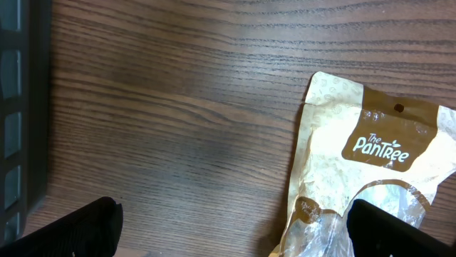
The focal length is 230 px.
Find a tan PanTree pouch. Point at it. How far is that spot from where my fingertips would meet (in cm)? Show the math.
Where the fingertips would meet: at (226, 211), depth ≈ 9.5 cm
Tan PanTree pouch: at (375, 148), depth ≈ 19.4 cm
Ahead = object depth - fingertip depth = 19.4 - 9.5 = 9.9 cm
Right of the fingertips ≈ 12.5 cm
Down from the fingertips ≈ -1.7 cm
Distance = √(ahead² + right² + down²) = √(9.9² + 12.5² + (-1.7)²) = 16.0 cm
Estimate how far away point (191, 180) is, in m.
0.21
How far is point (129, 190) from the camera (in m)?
0.21
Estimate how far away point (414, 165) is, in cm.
20.3
